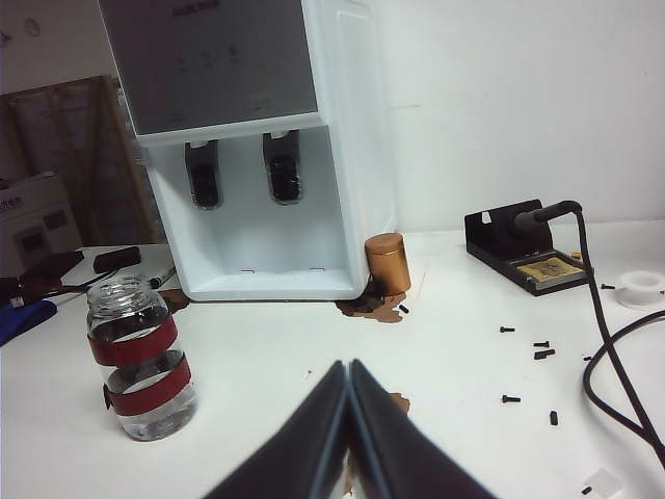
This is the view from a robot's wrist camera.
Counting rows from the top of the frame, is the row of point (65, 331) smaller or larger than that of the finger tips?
The row number is smaller for point (65, 331).

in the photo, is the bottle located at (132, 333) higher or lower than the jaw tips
The bottle located at (132, 333) is higher in the photo.

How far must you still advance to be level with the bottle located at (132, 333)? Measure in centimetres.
Roughly 21.0 centimetres.

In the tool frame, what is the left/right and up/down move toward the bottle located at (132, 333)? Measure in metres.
The gripper should go 0.153 metres left and 0.163 metres down.

